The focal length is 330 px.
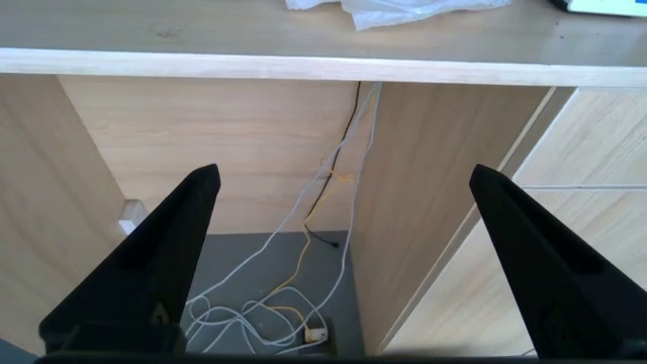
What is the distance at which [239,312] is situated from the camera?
105.3 centimetres

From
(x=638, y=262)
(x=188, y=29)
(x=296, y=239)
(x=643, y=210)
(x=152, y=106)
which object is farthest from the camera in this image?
(x=296, y=239)

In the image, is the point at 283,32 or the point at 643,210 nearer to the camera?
the point at 283,32

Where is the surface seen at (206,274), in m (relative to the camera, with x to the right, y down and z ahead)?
(-0.385, 0.289, 1.114)

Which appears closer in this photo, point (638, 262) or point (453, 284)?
point (453, 284)

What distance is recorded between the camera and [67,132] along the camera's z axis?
0.769 metres

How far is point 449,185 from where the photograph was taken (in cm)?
49.4

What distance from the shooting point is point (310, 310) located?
107.2 centimetres

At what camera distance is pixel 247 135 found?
35.77 inches

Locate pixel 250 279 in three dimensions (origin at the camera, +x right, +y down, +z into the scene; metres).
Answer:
(-0.239, 0.306, 1.115)

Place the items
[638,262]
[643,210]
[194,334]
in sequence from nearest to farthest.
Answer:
[643,210]
[638,262]
[194,334]

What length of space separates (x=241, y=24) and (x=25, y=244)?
69.5 cm

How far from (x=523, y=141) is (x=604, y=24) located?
127 millimetres

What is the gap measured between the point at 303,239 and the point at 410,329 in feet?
1.874

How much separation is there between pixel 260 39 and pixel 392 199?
1.802ft

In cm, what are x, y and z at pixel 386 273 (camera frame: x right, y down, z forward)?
(15.6, 20.3, 79.3)

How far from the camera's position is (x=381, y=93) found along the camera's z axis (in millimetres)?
780

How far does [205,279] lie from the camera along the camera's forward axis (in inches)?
43.52

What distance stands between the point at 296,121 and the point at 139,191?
1.834 ft

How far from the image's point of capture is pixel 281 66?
0.240 m

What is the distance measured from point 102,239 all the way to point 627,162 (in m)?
1.110

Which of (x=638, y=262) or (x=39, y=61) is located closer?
(x=39, y=61)

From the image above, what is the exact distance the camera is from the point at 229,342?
1.013 metres
